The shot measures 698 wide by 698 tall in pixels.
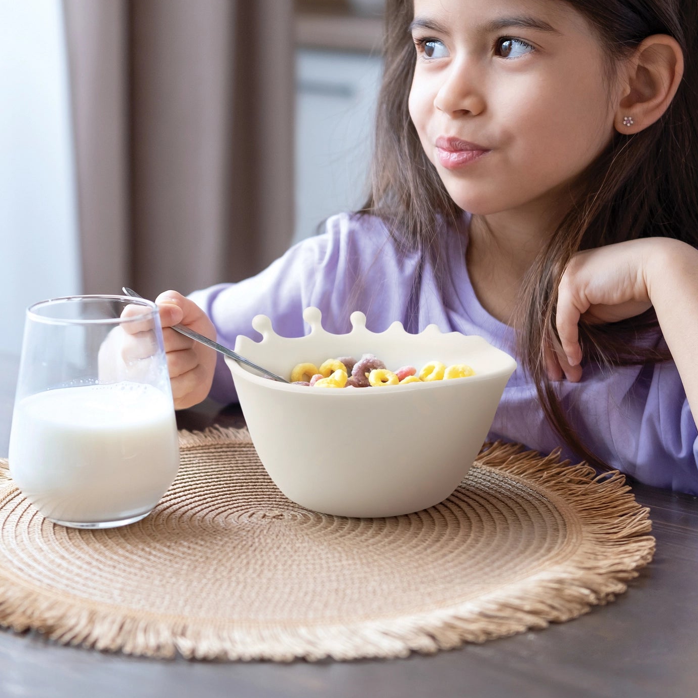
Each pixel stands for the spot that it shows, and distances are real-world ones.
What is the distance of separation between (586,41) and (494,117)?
0.12 m

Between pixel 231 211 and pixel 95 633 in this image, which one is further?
pixel 231 211

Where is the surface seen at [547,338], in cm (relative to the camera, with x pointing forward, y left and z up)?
(100, -20, 1)

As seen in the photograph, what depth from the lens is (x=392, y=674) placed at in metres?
0.51

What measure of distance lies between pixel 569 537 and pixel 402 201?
61cm

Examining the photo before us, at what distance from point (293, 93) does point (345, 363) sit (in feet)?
5.82

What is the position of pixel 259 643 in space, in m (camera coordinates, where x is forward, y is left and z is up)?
(0.53, 0.05, -0.16)

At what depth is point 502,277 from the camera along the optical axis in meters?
1.15

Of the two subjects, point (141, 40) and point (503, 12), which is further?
point (141, 40)

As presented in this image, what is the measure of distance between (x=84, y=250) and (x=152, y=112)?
39cm

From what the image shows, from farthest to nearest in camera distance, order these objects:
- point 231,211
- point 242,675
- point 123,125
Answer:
point 231,211, point 123,125, point 242,675

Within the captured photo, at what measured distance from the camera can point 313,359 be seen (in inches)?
33.1

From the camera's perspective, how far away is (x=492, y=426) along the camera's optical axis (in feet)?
3.44

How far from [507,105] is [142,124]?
146 centimetres

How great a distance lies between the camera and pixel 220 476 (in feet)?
2.62

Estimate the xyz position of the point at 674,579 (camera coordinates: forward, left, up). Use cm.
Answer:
(65, -22, -15)

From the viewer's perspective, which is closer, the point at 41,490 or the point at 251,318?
the point at 41,490

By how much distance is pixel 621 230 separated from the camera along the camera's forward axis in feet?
3.49

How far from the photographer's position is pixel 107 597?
57cm

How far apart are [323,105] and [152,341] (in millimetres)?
2460

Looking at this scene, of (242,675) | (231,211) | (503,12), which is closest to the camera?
(242,675)

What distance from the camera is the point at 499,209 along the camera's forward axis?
1013 mm

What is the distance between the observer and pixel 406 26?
3.84ft
